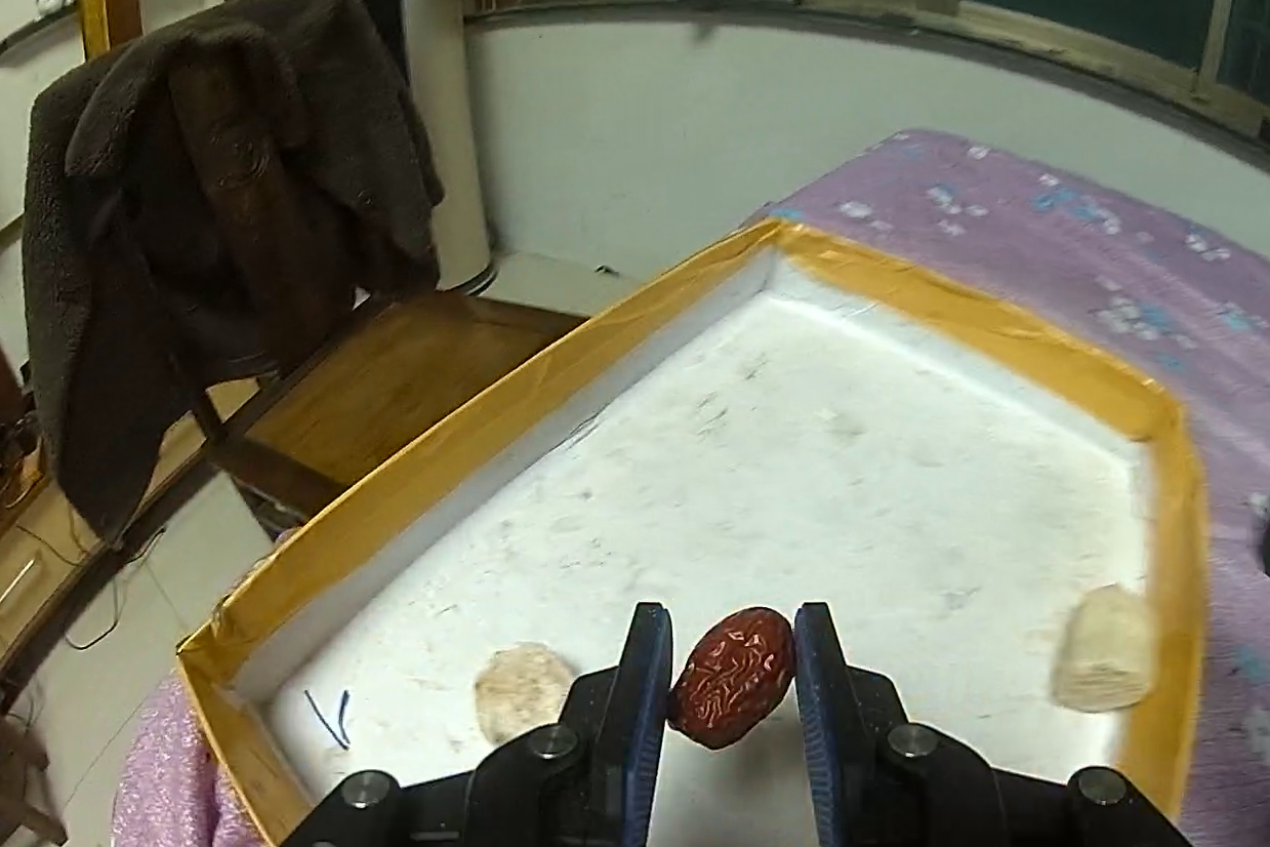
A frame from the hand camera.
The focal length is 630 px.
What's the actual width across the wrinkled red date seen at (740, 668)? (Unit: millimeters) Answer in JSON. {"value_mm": 18}
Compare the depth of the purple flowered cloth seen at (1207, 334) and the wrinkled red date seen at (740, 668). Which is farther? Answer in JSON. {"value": "purple flowered cloth"}
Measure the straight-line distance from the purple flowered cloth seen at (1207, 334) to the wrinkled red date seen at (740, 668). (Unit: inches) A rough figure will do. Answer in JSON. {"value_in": 17}
